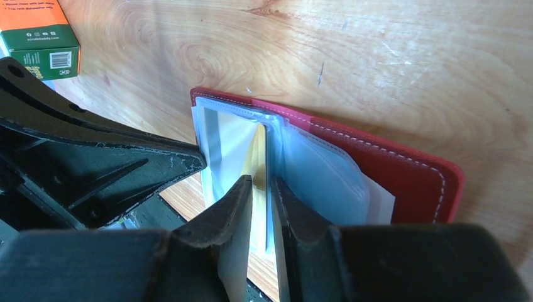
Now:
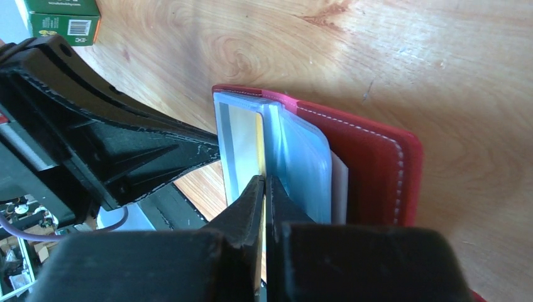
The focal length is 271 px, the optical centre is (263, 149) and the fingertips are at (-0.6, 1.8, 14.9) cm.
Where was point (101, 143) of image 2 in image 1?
[63, 165]
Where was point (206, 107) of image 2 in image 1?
[182, 119]
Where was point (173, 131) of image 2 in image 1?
[138, 144]
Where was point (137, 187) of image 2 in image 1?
[112, 210]
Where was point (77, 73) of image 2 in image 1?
[27, 92]
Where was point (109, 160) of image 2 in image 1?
[77, 183]
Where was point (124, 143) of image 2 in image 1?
[86, 162]
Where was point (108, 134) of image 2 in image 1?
[67, 154]
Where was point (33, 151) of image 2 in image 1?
out of view
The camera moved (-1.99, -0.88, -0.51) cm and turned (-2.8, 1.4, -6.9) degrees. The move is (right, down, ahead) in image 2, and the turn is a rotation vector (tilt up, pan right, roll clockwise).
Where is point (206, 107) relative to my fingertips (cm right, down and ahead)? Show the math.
Same point in image 1: (182, 119)
Lens distortion: small
Without the rotation = (182, 119) rotated by (2.8, -1.4, 6.9) degrees = (179, 95)
Disparity in x = 179 - 206 = -27 px
Pixels from centre = 179 - 263 = -84 px
Depth = (focal length * move right - pixels from centre * move ahead) / disparity = (271 * (-1.99) - (-84) * (-0.51)) / (-27) = (-539.29 - 42.84) / (-27) = -582.13 / (-27) = 21.6 cm
Right of the camera = (x - centre x) * depth / focal length = (206 - 263) * 21.6 / 271 = -4.5 cm
Down from the camera = (y - centre y) * depth / focal length = (107 - 149) * 21.6 / 271 = -3.3 cm
Offset = (right, down, depth) - fingertips = (-4.5, -3.3, 21.6) - (-0.6, 1.8, 14.9) = (-3.9, -5.1, 6.7) cm
Between the fingers? no
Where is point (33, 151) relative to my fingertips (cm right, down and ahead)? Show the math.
Same point in image 1: out of view, so can't triangulate
Depth: about 13.0 cm
Right of the camera: about -11.2 cm
Down from the camera: about 0.1 cm
Offset = (right, down, depth) - fingertips = (-11.2, 0.1, 13.0) - (-0.6, 1.8, 14.9) = (-10.6, -1.7, -1.9) cm
Between the fingers? no
